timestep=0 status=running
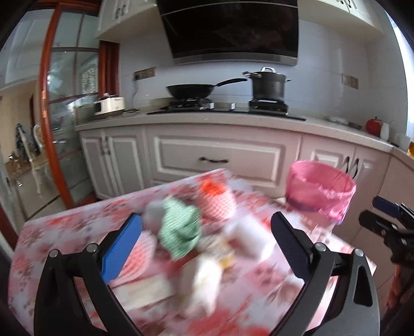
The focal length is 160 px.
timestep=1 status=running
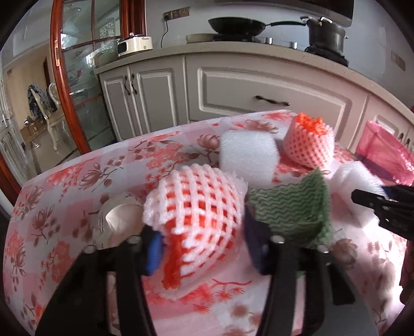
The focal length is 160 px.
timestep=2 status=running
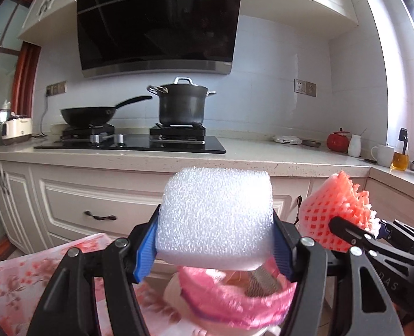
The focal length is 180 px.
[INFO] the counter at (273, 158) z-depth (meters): 0.486
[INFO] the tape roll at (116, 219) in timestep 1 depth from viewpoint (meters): 0.106
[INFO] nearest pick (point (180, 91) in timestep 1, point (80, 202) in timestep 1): point (80, 202) in timestep 1
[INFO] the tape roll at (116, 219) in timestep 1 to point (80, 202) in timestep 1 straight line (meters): 0.141
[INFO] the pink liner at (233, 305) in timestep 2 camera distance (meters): 0.186
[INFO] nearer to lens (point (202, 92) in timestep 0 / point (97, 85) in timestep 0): point (202, 92) in timestep 0
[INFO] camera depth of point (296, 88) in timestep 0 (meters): 0.921
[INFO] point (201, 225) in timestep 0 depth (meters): 0.345
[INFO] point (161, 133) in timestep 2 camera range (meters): 0.647
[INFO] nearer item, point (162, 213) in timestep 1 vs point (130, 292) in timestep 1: point (130, 292) in timestep 1
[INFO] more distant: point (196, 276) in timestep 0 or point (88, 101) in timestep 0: point (88, 101) in timestep 0
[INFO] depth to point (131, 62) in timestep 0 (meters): 1.201
